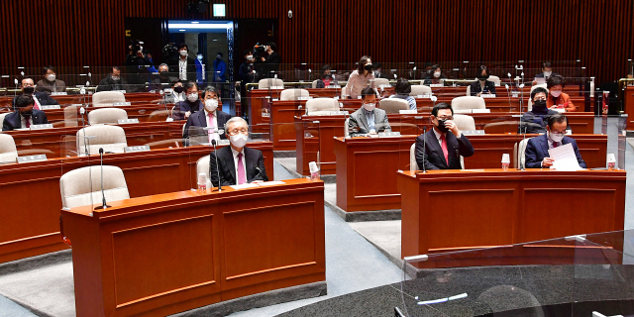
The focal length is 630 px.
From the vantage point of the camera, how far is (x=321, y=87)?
11836 millimetres

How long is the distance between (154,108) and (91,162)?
11.4 ft

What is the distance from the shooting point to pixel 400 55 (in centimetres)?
1627

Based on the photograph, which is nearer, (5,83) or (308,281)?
(308,281)

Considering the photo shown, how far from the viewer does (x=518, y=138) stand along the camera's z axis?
6078 millimetres

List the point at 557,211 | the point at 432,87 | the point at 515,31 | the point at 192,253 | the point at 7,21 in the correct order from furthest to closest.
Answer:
1. the point at 515,31
2. the point at 7,21
3. the point at 432,87
4. the point at 557,211
5. the point at 192,253

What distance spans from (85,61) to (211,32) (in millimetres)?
3034

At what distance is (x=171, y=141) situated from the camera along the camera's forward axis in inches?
238

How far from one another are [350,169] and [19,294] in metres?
3.29

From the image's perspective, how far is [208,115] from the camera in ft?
22.4

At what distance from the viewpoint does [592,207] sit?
16.5 ft

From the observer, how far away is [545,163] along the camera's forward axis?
518cm

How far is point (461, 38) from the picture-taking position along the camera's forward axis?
1642cm

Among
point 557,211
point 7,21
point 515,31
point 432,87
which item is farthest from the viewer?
point 515,31

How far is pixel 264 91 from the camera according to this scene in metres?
11.3

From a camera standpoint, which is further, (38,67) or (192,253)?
(38,67)

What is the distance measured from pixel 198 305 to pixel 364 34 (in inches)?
498

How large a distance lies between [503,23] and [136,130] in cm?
1177

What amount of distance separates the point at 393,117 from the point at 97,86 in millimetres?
6645

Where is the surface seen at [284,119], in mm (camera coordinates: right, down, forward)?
(-515, -626, 10008)

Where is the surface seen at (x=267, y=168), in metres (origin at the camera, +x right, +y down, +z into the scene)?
(-0.48, 0.10, 6.15)

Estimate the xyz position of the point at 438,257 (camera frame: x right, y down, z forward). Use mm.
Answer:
(552, 449, 2848)

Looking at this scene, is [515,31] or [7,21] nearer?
[7,21]
